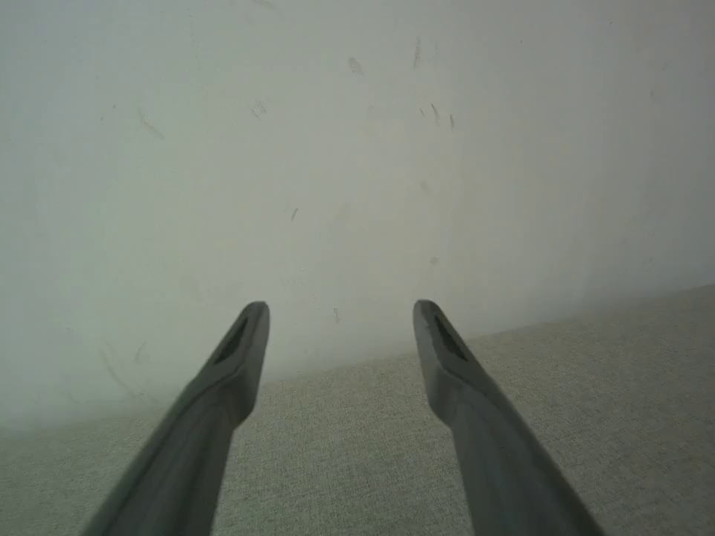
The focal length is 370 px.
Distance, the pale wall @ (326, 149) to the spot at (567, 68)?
about 29.2 centimeters
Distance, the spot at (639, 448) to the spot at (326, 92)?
about 36.8 centimeters
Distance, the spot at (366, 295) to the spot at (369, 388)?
about 15.1 centimeters
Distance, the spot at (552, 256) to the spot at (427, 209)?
about 19.5 centimeters
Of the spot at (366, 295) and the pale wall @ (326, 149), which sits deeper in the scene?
the spot at (366, 295)
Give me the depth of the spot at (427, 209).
about 42.1 centimeters
